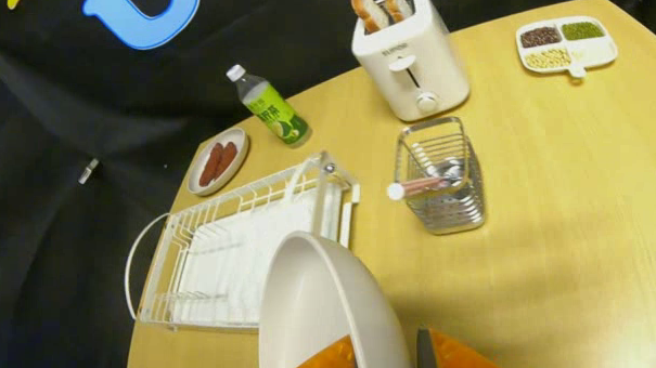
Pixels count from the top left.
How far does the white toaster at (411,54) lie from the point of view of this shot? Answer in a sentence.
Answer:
The camera is 42.3 cm from the white toaster at (411,54).
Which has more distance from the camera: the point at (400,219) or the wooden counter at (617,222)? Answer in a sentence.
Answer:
That would be the point at (400,219).
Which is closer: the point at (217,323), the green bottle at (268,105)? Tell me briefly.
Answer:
The point at (217,323), by the look of it.
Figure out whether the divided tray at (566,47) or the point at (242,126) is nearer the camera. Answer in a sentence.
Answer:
The divided tray at (566,47) sits closer.
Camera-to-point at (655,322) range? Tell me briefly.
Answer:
Around 17.9 cm.
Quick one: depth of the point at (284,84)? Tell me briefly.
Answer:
Maybe 86.8 cm.
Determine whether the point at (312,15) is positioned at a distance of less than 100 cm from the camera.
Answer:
Yes.
